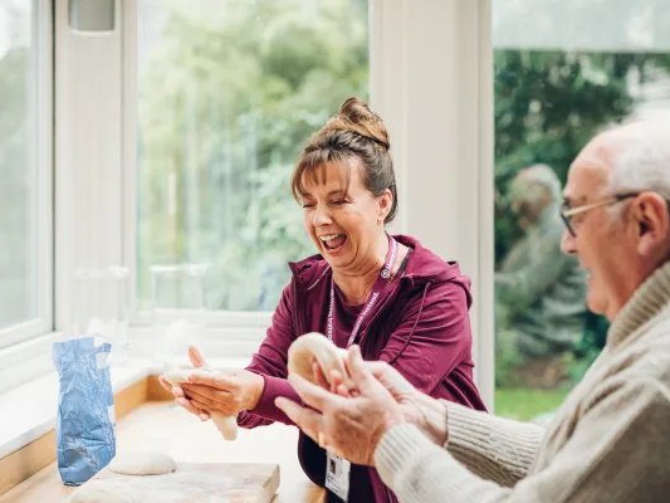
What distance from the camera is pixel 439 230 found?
8.39 ft

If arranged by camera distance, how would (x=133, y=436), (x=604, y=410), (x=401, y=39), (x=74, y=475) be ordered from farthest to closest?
(x=401, y=39) → (x=133, y=436) → (x=74, y=475) → (x=604, y=410)

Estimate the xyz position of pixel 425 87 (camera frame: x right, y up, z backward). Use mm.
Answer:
(257, 467, -2549)

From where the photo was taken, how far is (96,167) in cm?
285

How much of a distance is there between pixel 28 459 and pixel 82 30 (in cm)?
125

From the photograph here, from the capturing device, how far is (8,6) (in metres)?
2.41

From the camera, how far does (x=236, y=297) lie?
2.88 metres

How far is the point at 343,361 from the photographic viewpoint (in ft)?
4.44

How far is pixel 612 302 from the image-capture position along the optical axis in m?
1.06

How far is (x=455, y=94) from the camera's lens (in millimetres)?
2555

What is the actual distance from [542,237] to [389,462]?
1639mm

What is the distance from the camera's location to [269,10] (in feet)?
9.26

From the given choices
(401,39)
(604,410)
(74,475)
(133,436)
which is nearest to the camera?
(604,410)

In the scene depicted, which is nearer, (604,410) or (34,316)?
(604,410)

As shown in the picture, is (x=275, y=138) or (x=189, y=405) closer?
(x=189, y=405)

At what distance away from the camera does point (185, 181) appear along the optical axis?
2.88m

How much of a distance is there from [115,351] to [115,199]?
0.54m

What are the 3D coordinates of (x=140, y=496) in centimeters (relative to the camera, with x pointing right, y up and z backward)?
(-33, -41, -150)

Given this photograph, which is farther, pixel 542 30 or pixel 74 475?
pixel 542 30

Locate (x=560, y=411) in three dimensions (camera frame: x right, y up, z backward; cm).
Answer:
(28, -20, -110)

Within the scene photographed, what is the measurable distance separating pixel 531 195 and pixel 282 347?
1.06 m

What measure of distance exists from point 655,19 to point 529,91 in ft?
1.34

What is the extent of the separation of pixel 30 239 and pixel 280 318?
103cm
